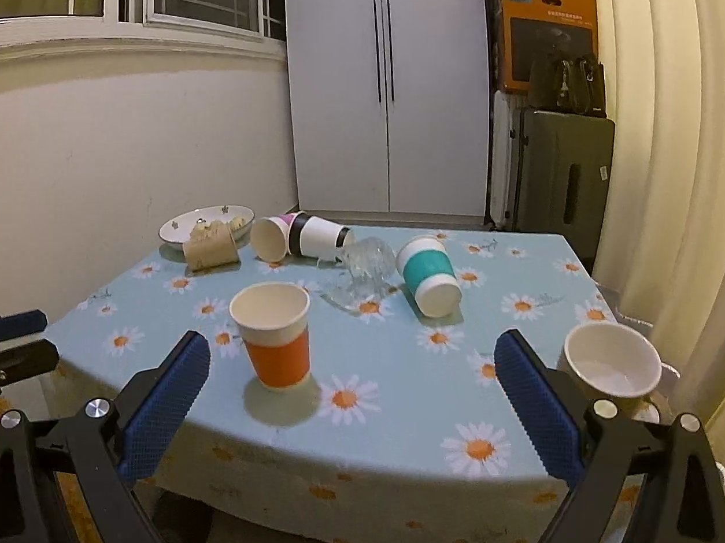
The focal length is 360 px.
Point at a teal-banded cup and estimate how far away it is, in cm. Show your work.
Location: (426, 269)
Edge pixels: (408, 288), (451, 266)
Span in the image = sqrt((451 - 408)**2 + (288 - 266)**2) = 48 px
Real span ~ 6.0 cm
Distance = focal length * real span / span in the image = 360 * 6.0 / 48 = 45.0 cm
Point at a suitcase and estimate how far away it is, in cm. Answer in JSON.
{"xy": [557, 155], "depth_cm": 107.3}
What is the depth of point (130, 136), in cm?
83.4
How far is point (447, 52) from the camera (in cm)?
148.1
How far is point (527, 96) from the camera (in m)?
1.22
